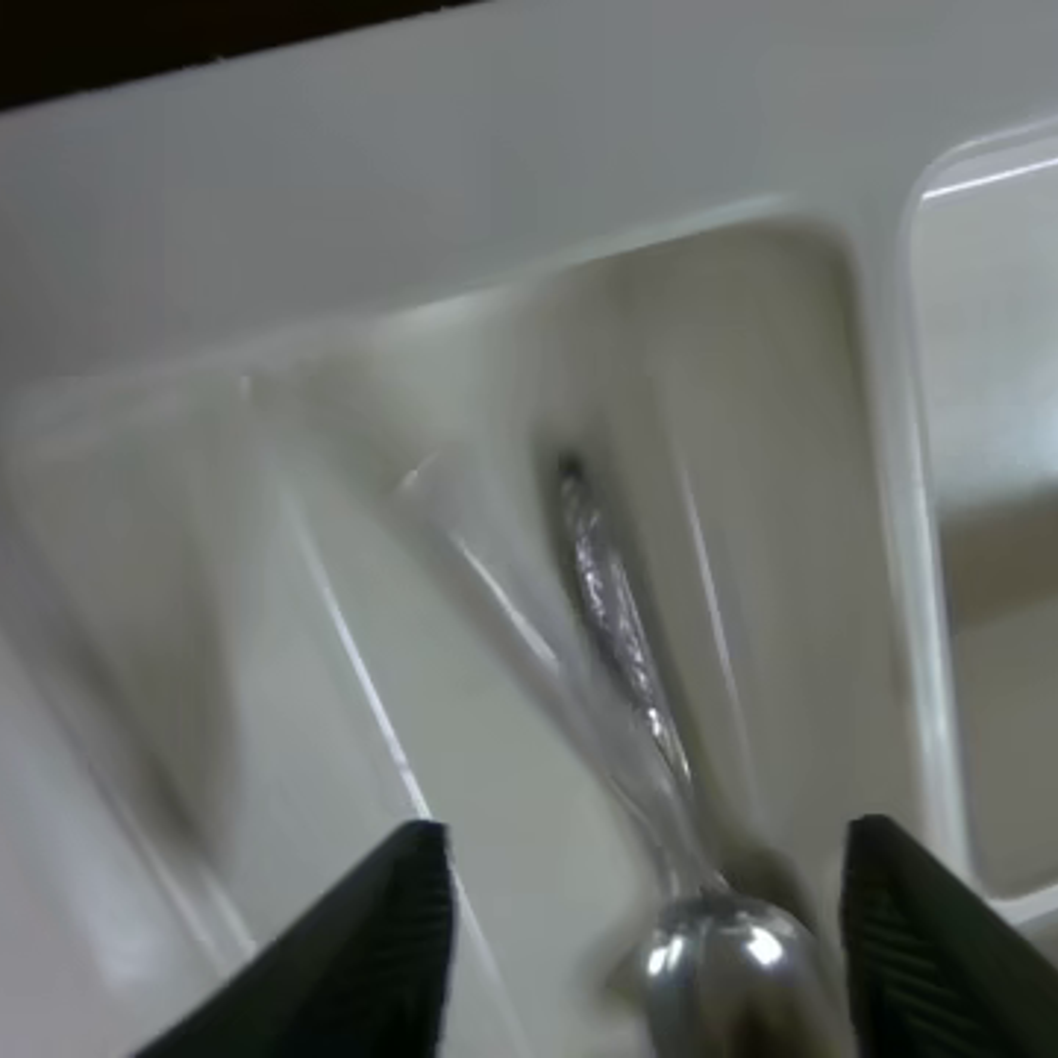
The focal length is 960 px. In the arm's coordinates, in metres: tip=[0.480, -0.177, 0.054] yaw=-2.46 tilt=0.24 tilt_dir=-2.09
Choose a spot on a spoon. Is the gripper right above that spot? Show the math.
Spoon: at (606, 636)
Going straight down, the gripper lands at: (566, 608)
Gap right in the image ≈ 0.006 m
Gap up in the image ≈ -0.005 m
Image right, in the arm's axes = (cos(yaw), sin(yaw)) = (cos(-2.46), sin(-2.46)) = (-0.777, -0.630)
Image up, in the arm's axes = (-sin(yaw), cos(yaw)) = (0.630, -0.777)
Move = gap right × image right + gap up × image up = 0.006 × (-0.777, -0.630) + (-0.005) × (0.630, -0.777) = (-0.008, 0.000) m
Target = tip + move = (0.480, -0.177) + (-0.008, 0.000) = (0.472, -0.177) m
Length of the move = √((-0.008)² + 0.000²) = 0.008 m
Lined up (within 0.02 m)? 0.008 < 0.02, so yes
